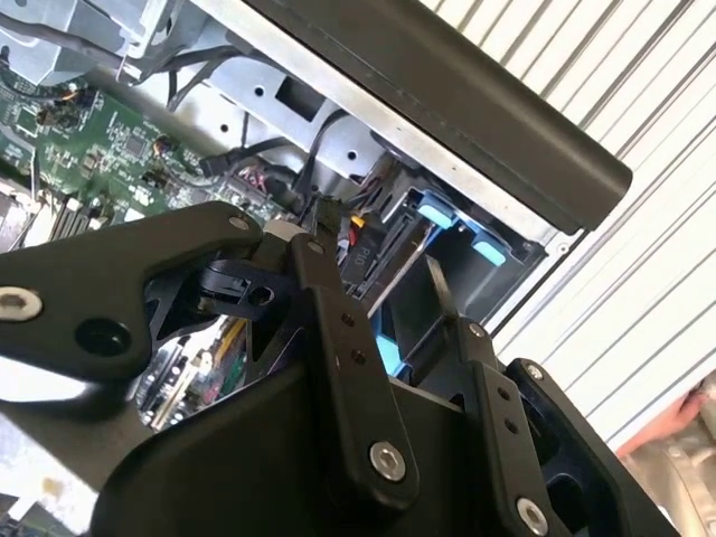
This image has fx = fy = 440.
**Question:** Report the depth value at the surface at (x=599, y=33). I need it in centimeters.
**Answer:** Approx. 30.8 centimeters

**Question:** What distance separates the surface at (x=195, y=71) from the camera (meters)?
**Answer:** Approx. 0.237 meters

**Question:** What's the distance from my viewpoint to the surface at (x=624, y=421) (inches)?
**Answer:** Approx. 17.0 inches

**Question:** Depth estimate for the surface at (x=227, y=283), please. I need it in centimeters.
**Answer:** Approx. 10.2 centimeters

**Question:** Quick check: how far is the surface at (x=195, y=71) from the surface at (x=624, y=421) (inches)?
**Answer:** Approx. 18.8 inches

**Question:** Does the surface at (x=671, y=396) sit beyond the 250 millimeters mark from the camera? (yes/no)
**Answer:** Yes

